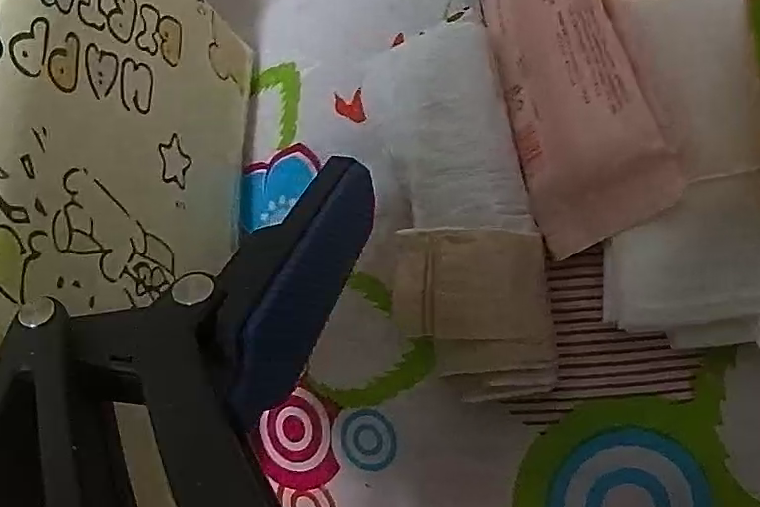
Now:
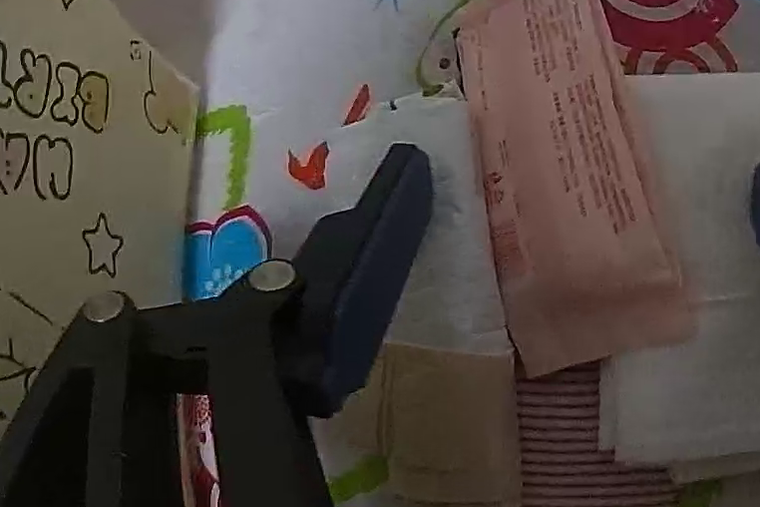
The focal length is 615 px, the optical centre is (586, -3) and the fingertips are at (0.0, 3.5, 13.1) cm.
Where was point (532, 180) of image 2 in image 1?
[544, 82]
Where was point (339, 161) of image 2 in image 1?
[379, 90]
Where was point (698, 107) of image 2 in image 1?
[681, 15]
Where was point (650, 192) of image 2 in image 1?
[641, 78]
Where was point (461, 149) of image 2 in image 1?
[482, 62]
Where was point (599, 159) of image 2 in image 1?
[597, 57]
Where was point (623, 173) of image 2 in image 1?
[617, 63]
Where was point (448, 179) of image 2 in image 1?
[472, 88]
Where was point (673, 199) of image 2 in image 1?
[663, 87]
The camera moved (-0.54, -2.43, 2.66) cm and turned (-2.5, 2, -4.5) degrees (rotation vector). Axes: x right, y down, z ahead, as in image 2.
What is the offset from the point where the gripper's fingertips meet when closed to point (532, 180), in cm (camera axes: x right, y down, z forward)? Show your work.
Match in image 1: (544, 82)
Lens distortion: small
Corrected for the turn = (544, 82) rotated by (2.5, -2, 4.5) degrees = (517, 51)
Shift in y = 51 - 180 = -129 px
Pixels from centre = 51 - (-3) = 54 px
Depth = (focal length * move down - pixels from centre * move ahead) / shift = (615 * (-2.43) - 54 * 2.66) / (-129) = (-1494.45 - 143.64) / (-129) = -1638.09 / (-129) = 12.7 cm
Right of the camera ~ -1.2 cm
Down from the camera ~ 3.9 cm
Offset = (right, down, depth) - fingertips = (-1.2, 3.9, 12.7) - (0.0, 3.5, 13.1) = (-1.2, 0.4, -0.4) cm
Is that point where the fingertips would close? yes
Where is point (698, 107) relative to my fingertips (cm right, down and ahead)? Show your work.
Match in image 1: (681, 15)
Lens distortion: small
Corrected for the turn = (681, 15) rotated by (2.5, -2, 4.5) degrees = (658, -5)
Shift in y = -5 - 107 = -112 px
Pixels from centre = -5 - (-3) = -2 px
Depth = (focal length * move down - pixels from centre * move ahead) / shift = (615 * (-2.43) - (-2) * 2.66) / (-112) = (-1494.45 - (-5.32)) / (-112) = -1489.13 / (-112) = 13.3 cm
Right of the camera = (x - centre x) * depth / focal length = (698 - 586) * 13.3 / 615 = 2.4 cm
Down from the camera = (y - centre y) * depth / focal length = (107 - (-3)) * 13.3 / 615 = 2.4 cm
Offset = (right, down, depth) - fingertips = (2.4, 2.4, 13.3) - (0.0, 3.5, 13.1) = (2.4, -1.1, 0.2) cm
Is that point where the fingertips would close? maybe
